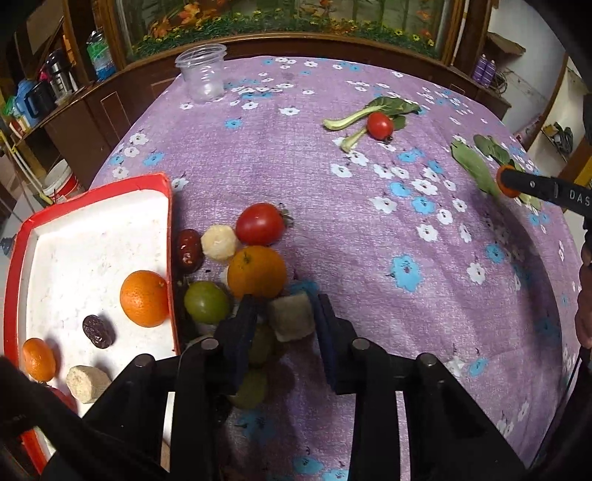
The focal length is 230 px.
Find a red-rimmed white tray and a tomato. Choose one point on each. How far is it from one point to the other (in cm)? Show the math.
Red-rimmed white tray: pixel (99, 238), depth ≈ 15.3 cm
Tomato: pixel (259, 224), depth ≈ 14.6 cm
Difference across the image ≈ 14.8 cm
Depth difference = 15.3 - 14.6 = 0.7 cm
Straight-line distance = √(difference across the image² + depth difference²) = √(14.8² + 0.7²) = 14.8 cm
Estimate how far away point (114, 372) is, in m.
0.106
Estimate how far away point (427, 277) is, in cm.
15.0
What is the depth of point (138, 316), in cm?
10.8
